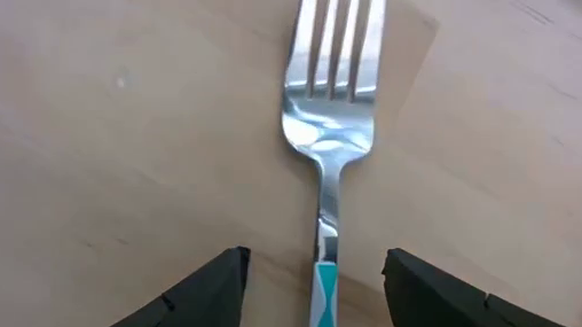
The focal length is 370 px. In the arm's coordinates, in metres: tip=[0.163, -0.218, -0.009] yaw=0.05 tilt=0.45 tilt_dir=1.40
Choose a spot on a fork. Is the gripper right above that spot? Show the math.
Fork: at (330, 115)
Where the gripper would land: (322, 268)
Offset right in the picture ≈ 0.002 m
Offset up in the picture ≈ 0.046 m
Picture right, in the arm's axes = (cos(yaw), sin(yaw)) = (cos(0.05), sin(0.05)) = (0.999, 0.050)
Picture up, in the arm's axes = (-sin(yaw), cos(yaw)) = (-0.050, 0.999)
Move = offset right * picture right + offset up * picture up = 0.002 * (0.999, 0.050) + 0.046 * (-0.050, 0.999) = (0.000, 0.046) m
New position = tip + move = (0.163, -0.218) + (0.000, 0.046) = (0.163, -0.172) m
Length of the move = sqrt(0.000^2 + 0.046^2) = 0.046 m
Lined up (within 0.02 m)? 0.046 >= 0.02, so no
